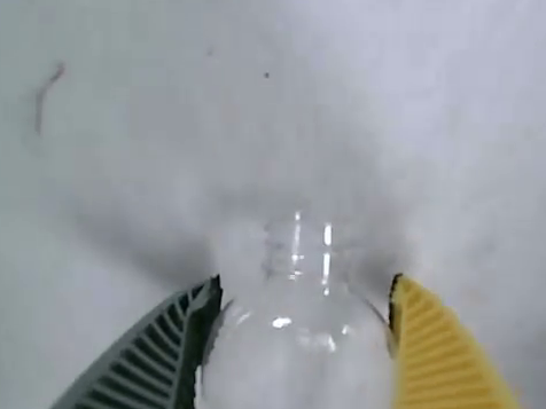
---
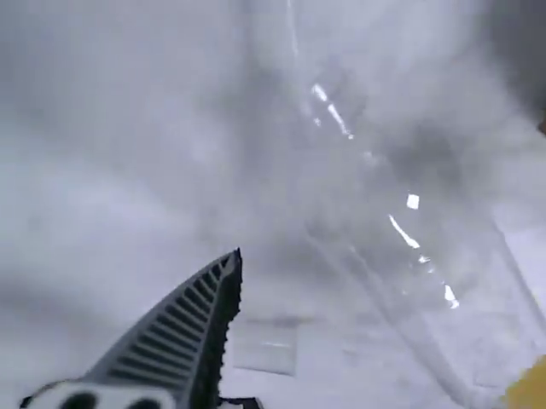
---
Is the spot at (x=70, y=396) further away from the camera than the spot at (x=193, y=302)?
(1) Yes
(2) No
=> (2) No
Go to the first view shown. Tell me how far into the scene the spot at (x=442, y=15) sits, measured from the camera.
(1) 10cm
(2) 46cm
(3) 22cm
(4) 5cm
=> (1) 10cm
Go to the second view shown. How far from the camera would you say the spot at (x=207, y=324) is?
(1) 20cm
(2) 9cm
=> (2) 9cm
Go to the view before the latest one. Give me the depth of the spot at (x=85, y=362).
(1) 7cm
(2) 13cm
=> (2) 13cm
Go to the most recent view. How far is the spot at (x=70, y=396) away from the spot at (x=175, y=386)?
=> 2cm
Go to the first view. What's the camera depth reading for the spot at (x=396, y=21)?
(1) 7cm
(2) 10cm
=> (2) 10cm
